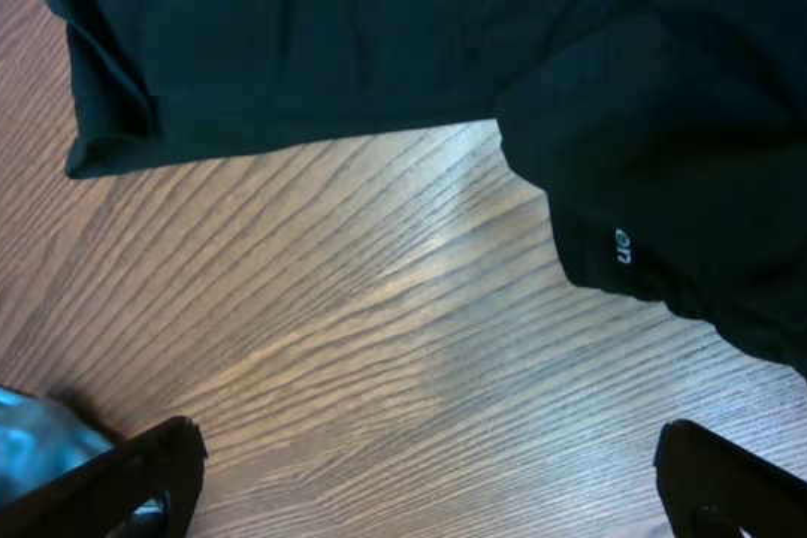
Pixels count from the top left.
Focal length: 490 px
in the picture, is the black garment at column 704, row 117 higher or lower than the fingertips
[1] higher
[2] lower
[1] higher
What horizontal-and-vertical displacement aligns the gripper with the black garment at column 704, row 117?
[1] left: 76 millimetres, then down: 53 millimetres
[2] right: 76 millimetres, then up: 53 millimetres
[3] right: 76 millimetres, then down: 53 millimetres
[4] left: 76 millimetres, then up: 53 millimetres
[2] right: 76 millimetres, then up: 53 millimetres
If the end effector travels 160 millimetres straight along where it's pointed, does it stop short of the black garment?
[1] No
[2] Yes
[1] No
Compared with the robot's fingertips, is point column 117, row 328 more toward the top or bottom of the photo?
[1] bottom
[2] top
[2] top
